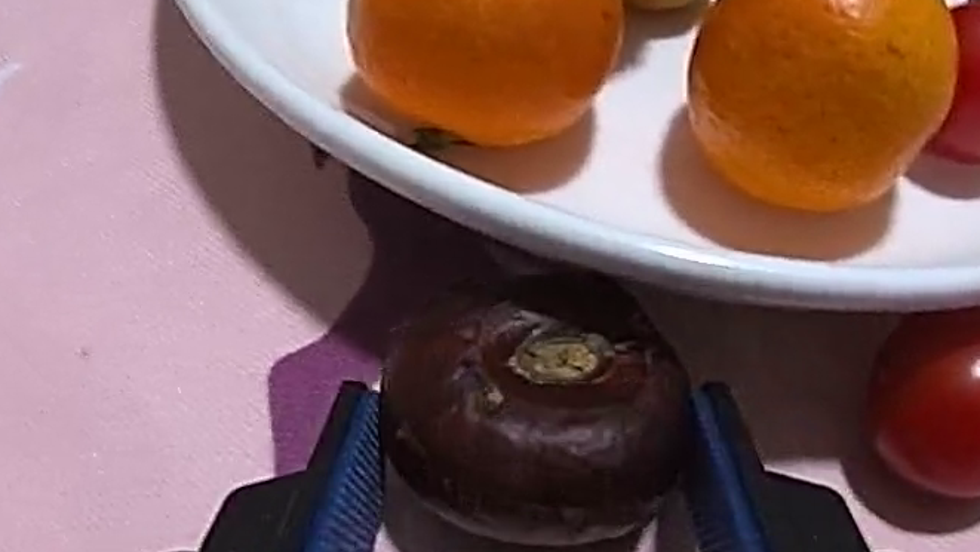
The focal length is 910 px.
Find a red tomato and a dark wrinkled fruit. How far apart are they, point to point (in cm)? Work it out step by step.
Red tomato: pixel (959, 401), depth ≈ 11.6 cm
Dark wrinkled fruit: pixel (531, 408), depth ≈ 11.0 cm
Gap across the image ≈ 6.0 cm
Depth gap = 11.6 - 11.0 = 0.6 cm
Straight-line distance = sqrt(gap across the image^2 + depth gap^2) = sqrt(6.0^2 + 0.6^2) = 6.0 cm
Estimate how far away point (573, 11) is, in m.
0.14
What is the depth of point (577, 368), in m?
0.11
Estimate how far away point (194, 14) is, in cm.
13.9
